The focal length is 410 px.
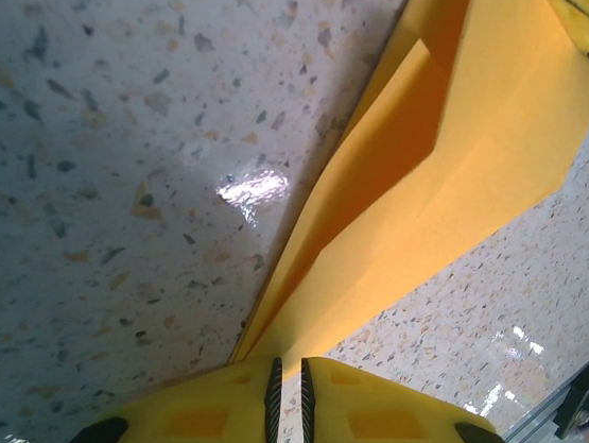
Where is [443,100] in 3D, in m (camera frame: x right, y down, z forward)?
(0.030, -0.024, 0.084)

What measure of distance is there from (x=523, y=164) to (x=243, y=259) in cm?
9.2

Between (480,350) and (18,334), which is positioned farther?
(480,350)

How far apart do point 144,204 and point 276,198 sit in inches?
0.92

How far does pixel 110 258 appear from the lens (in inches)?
2.40

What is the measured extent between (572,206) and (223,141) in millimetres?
150

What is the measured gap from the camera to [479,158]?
0.107 meters

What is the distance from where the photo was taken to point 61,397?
6.6cm

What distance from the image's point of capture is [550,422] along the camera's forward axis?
33.0 cm

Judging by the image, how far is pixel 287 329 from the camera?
3.53 inches

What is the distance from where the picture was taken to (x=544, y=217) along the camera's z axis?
146mm

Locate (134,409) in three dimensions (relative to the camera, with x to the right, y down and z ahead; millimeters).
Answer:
(-26, 31, 66)

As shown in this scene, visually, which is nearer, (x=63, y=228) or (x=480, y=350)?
(x=63, y=228)

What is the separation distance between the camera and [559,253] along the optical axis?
172mm

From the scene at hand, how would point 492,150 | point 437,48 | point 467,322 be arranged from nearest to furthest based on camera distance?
point 437,48
point 492,150
point 467,322

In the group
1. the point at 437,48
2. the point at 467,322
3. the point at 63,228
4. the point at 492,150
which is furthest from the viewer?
the point at 467,322

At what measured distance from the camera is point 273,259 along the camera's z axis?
0.080 meters

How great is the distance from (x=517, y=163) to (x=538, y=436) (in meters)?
0.306

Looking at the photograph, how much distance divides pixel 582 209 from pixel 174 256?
0.542ft

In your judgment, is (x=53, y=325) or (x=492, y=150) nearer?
(x=53, y=325)

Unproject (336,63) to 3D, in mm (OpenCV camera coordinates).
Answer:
(7, -26, 69)

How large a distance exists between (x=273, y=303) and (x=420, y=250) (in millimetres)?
46

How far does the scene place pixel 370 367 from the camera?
121 millimetres
